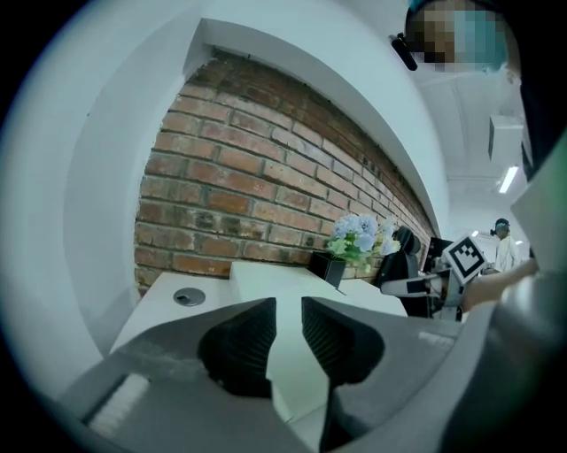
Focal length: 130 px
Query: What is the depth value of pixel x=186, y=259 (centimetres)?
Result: 28.7 centimetres
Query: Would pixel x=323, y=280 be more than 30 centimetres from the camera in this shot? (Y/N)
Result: Y
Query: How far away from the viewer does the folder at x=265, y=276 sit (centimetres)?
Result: 28.1 centimetres
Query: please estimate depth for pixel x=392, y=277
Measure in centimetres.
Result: 61.1 centimetres
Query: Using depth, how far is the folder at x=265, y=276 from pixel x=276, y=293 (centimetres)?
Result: 6.9 centimetres
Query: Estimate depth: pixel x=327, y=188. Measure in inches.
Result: 17.5 inches
